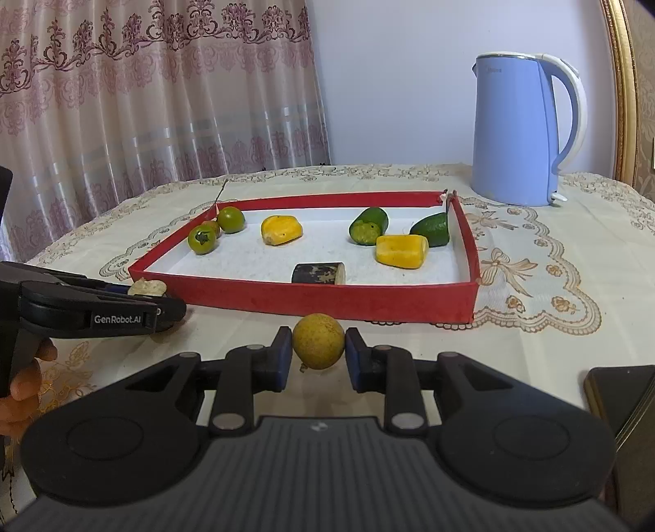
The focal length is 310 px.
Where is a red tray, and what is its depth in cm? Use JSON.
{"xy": [328, 301], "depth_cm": 21.1}
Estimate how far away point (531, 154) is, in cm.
34.1
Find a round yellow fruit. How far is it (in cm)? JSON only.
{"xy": [318, 342], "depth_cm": 13.3}
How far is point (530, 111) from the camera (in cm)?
31.5
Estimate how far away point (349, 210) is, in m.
0.372
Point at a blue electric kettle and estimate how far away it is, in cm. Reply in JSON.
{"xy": [520, 131], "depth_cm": 33.6}
